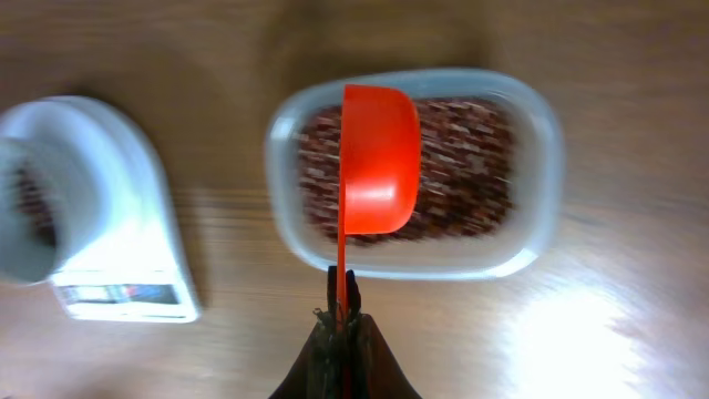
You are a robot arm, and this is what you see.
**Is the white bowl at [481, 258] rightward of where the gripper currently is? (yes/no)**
yes

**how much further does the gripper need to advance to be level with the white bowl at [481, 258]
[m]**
0.109 m

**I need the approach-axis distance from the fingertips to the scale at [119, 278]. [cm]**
21.1 cm

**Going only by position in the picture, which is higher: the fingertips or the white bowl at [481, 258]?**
the white bowl at [481, 258]

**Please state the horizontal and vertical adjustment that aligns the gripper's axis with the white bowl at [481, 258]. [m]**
0.077 m to the right; 0.051 m down

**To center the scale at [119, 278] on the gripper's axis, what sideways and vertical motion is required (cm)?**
22.8 cm to the left; 14.5 cm down

